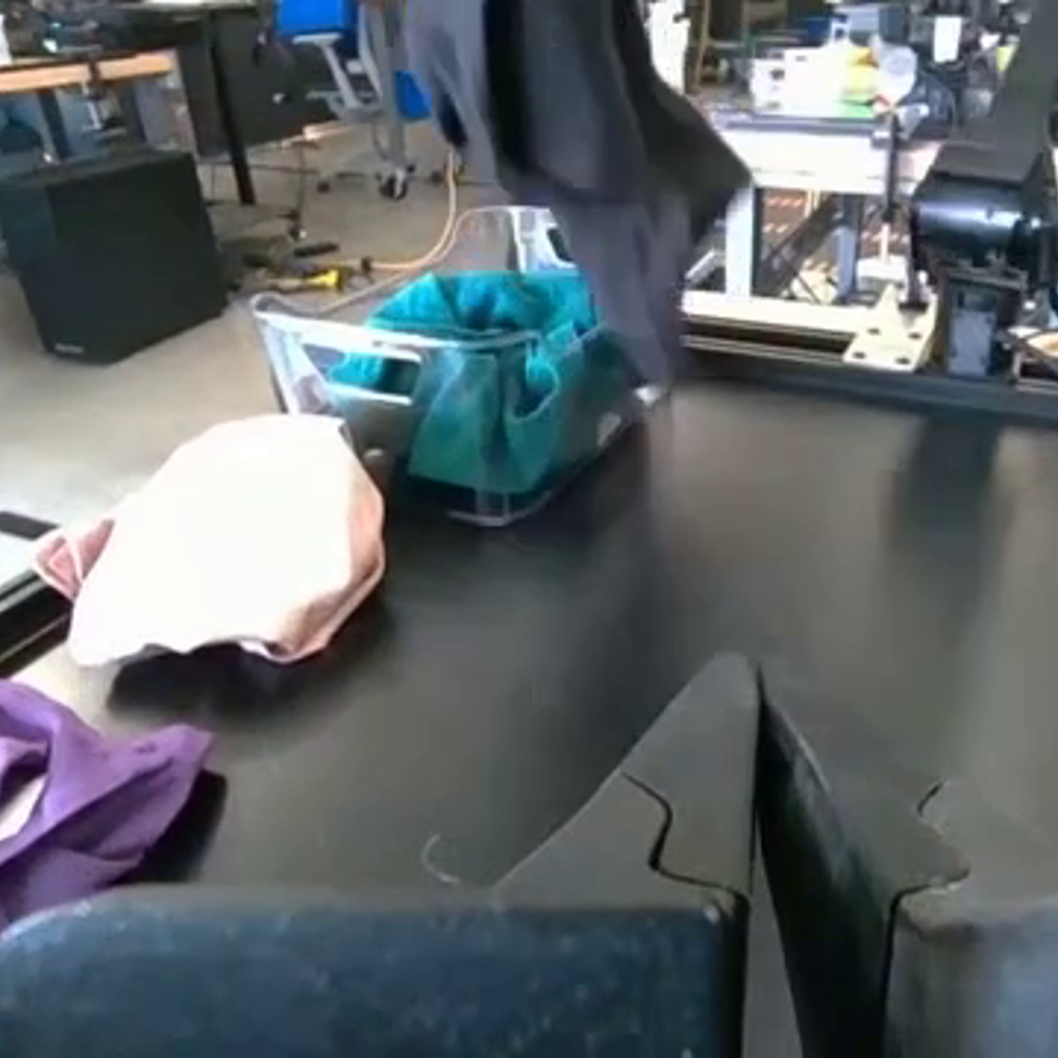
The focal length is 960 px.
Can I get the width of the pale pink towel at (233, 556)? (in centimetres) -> Roughly 15.7 cm.
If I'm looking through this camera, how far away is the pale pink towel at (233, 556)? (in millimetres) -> Roughly 407 mm.
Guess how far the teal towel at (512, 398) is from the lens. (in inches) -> Roughly 18.7 in.
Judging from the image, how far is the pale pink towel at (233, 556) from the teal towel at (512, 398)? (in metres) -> Roughly 0.150 m.
